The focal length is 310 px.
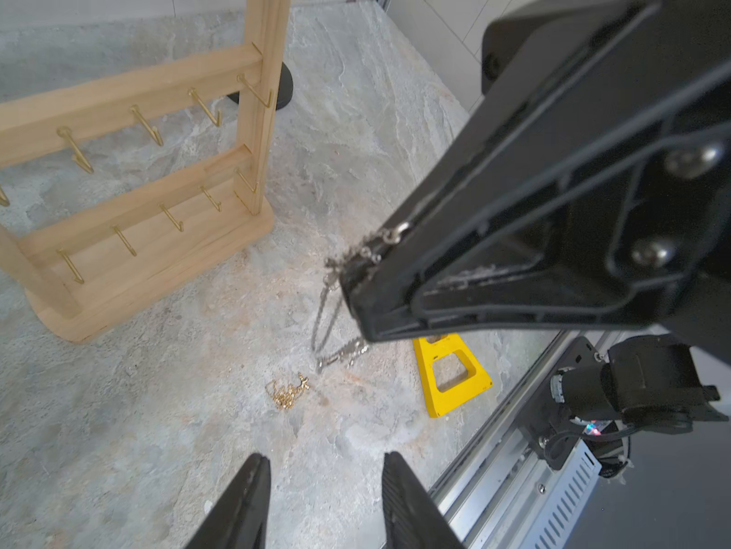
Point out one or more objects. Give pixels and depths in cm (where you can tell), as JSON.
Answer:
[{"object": "gold chain", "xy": [286, 393]}, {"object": "necklace", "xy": [325, 316]}, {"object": "stand", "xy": [100, 97], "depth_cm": 16.0}]

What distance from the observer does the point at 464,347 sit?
1.327 feet

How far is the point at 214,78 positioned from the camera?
204 mm

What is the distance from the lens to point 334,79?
533mm

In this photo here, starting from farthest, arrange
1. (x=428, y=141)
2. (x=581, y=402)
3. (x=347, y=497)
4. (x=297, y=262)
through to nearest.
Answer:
(x=428, y=141), (x=581, y=402), (x=297, y=262), (x=347, y=497)

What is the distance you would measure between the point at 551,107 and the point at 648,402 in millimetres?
384

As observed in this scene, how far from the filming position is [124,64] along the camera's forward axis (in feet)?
1.241

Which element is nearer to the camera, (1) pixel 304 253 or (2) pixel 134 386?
(2) pixel 134 386

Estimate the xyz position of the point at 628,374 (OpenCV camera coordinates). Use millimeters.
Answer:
(272, 99, 356)

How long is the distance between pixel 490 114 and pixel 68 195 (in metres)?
0.406

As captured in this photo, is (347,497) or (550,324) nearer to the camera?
(550,324)

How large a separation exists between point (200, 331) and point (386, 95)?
493mm

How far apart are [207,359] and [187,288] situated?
0.075 metres

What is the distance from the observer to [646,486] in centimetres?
44.4

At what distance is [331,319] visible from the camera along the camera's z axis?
0.357 meters

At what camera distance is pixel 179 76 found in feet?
0.612

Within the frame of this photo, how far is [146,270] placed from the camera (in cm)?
28.2

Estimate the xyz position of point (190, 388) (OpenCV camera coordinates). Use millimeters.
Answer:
(-168, 102, 270)
